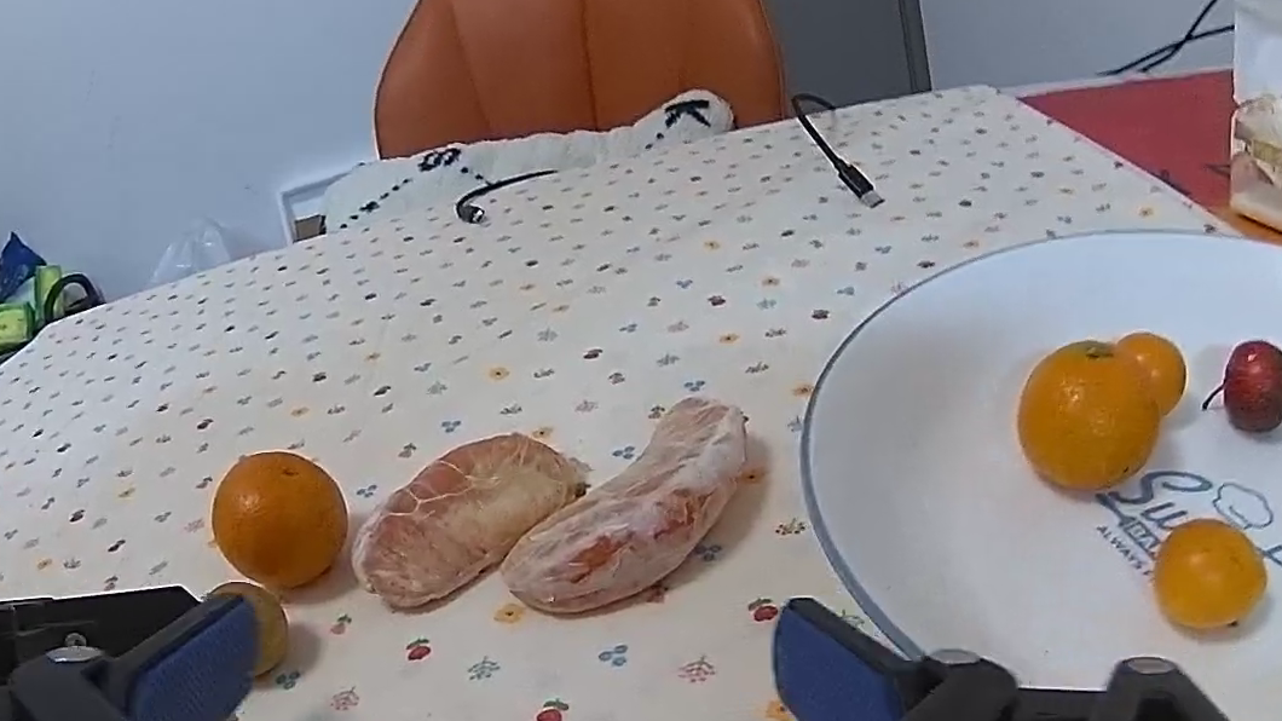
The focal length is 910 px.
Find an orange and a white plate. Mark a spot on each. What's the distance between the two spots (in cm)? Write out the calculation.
Orange: at (276, 506), depth ≈ 25.3 cm
White plate: at (934, 517), depth ≈ 20.1 cm
Offset in the image plane ≈ 17.1 cm
Depth offset = 25.3 - 20.1 = 5.2 cm
Straight-line distance = √(offset in the image plane² + depth offset²) = √(17.1² + 5.2²) = 17.9 cm
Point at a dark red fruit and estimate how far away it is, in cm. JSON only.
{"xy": [1257, 385], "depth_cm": 18.0}
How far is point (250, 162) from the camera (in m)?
1.792
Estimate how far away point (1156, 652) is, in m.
0.150
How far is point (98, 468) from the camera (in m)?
0.381
